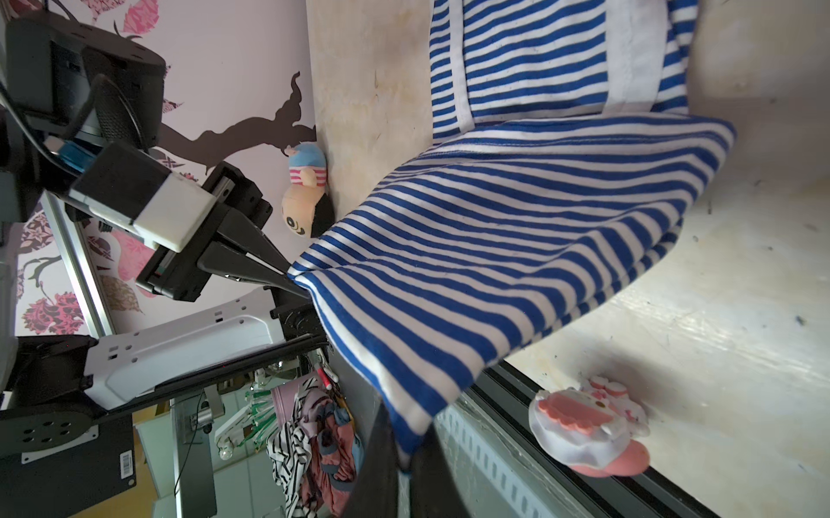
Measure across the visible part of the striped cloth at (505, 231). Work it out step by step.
Actual size ≈ 17.3 cm
Endpoints: (344, 357), (658, 113)
Apparent size = √((658 - 344)² + (357 - 113)²) = 398 px
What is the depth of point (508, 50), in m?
0.202
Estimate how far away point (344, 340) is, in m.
0.107
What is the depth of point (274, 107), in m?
0.640
